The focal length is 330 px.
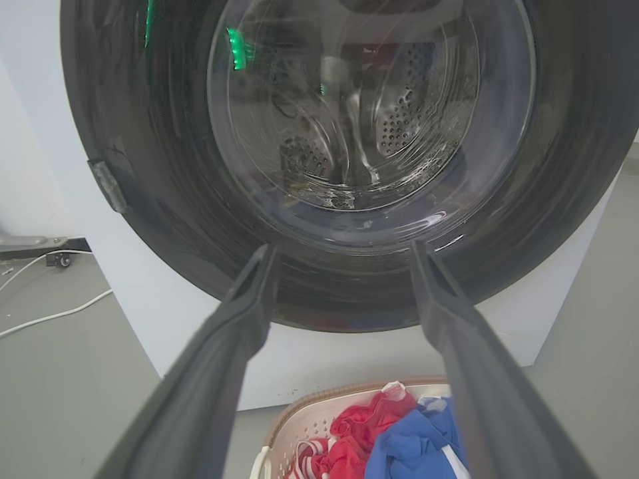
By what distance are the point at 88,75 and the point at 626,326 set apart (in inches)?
38.05

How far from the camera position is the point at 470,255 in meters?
0.351

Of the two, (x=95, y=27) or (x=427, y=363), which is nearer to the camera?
(x=95, y=27)

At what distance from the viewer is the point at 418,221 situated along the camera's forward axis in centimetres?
38.7

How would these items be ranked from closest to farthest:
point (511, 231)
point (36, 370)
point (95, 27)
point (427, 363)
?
point (95, 27)
point (511, 231)
point (427, 363)
point (36, 370)

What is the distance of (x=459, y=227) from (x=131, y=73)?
0.338 meters

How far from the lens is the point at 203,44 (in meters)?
0.272

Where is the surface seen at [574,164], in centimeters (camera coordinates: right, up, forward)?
(25.3, 7.4, 28.9)

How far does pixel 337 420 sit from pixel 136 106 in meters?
0.431

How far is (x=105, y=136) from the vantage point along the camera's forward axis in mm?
271

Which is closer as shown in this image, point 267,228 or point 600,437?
point 267,228

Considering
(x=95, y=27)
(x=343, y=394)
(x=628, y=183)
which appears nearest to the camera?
(x=95, y=27)

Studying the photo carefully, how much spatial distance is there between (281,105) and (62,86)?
0.590 feet

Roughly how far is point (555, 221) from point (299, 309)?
29.7cm

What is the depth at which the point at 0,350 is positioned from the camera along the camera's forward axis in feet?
2.533

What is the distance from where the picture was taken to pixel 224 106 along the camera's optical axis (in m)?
0.307

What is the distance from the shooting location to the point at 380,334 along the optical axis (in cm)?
46.7

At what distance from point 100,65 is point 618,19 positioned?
15.98 inches

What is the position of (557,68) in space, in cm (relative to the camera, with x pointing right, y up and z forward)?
(21.0, 15.2, 25.6)

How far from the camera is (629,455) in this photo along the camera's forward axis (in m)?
0.433

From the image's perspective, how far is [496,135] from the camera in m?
0.333

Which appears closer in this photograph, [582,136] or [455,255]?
[582,136]

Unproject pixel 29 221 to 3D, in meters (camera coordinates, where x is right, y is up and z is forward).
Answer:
(-0.832, 0.051, 1.000)
